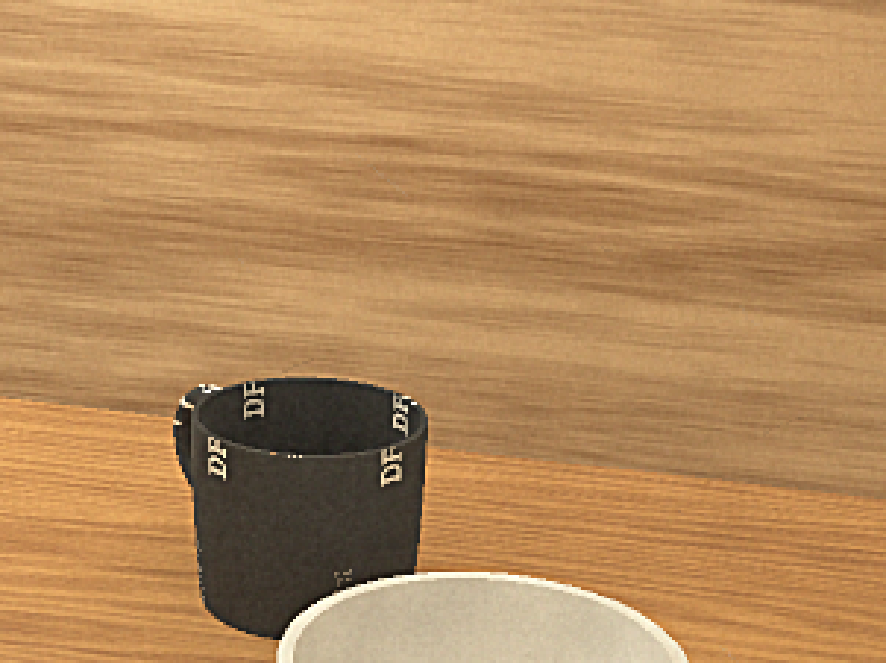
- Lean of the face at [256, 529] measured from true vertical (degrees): 2
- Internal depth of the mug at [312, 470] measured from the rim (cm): 6.1
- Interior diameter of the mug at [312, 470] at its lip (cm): 7.6
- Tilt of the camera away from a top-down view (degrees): 73
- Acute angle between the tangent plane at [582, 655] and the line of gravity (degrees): 18
